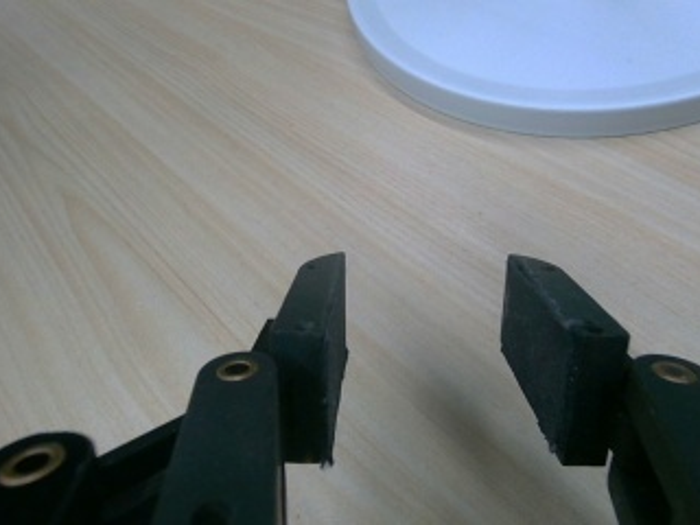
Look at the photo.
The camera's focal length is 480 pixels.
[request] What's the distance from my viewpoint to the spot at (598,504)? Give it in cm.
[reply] 11.1 cm.
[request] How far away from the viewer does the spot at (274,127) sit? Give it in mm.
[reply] 203 mm.
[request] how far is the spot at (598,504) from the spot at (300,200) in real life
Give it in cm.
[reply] 13.3 cm.
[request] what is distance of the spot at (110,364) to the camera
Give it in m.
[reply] 0.166 m.
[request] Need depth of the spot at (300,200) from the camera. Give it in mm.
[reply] 180 mm.
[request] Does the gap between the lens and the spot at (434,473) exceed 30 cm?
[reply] No.
